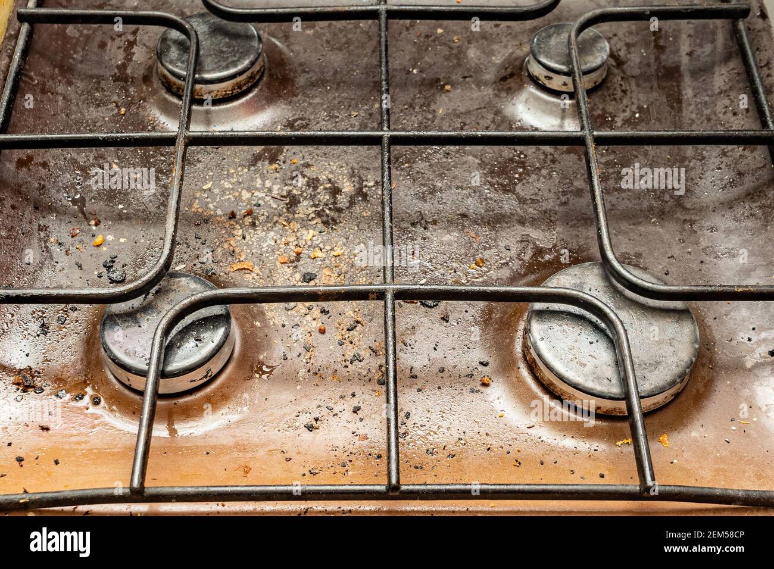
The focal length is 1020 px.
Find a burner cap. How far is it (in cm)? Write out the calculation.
Position in the image: (593, 349)
Edge pixels: (526, 331), (696, 355)
Span in the image = sqrt((696 - 526)^2 + (355 - 331)^2) = 172 px
Physical span ≈ 10.0 cm
Distance = focal length * physical span / span in the image = 1020 * 10.0 / 172 = 59.3 cm
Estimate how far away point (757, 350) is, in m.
0.62
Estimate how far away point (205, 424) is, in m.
0.59
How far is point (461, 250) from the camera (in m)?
0.65
